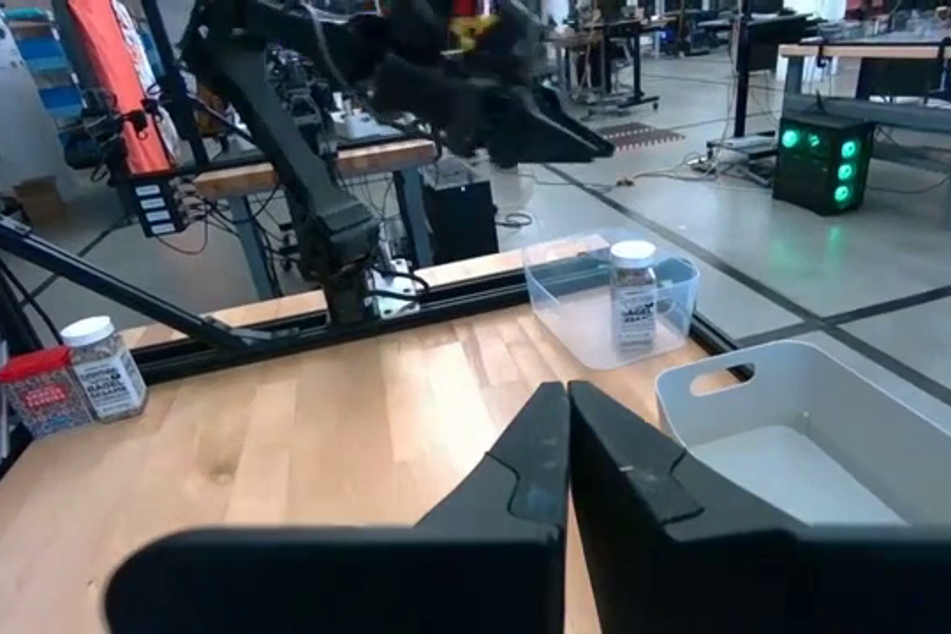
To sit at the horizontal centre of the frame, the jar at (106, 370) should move right.
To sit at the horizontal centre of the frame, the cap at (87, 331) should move right.
